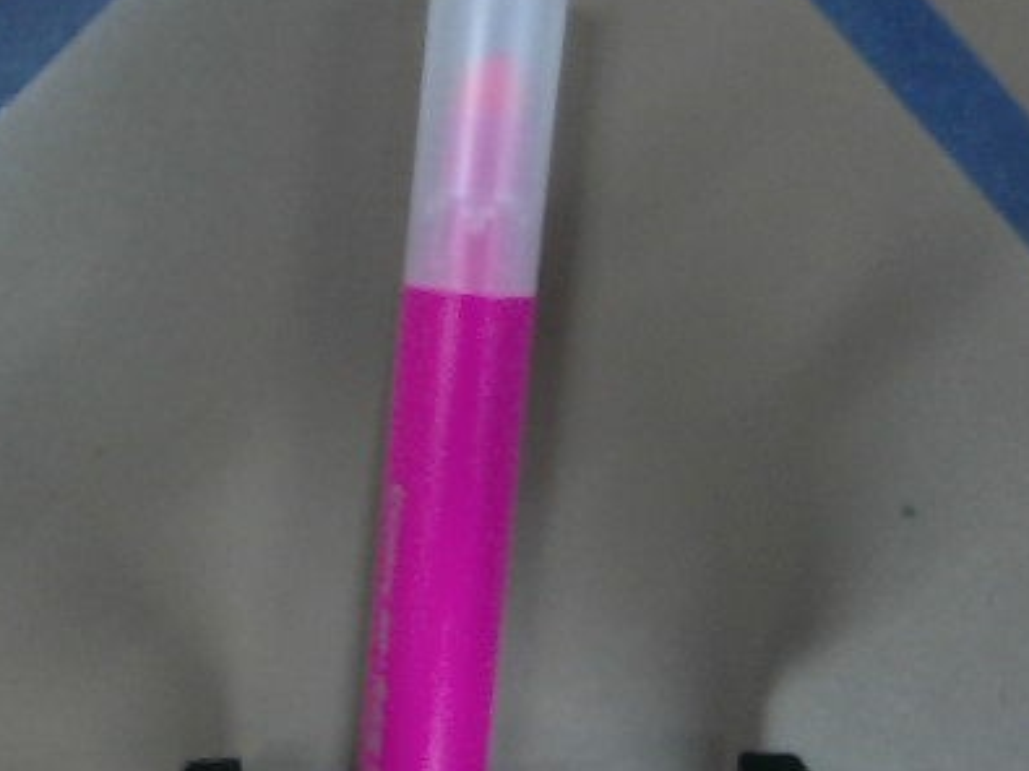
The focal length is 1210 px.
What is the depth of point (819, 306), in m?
0.145
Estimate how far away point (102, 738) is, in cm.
15.5
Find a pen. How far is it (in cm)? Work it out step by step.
Position in the image: (493, 14)
Endpoints: (382, 480), (515, 493)
Span in pixels = sqrt((515 - 382)^2 + (493 - 480)^2) = 134 px
Physical span ≈ 1.6 cm
Depth = focal length * physical span / span in pixels = 1210 * 1.6 / 134 = 14.4 cm
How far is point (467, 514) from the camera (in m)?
0.140
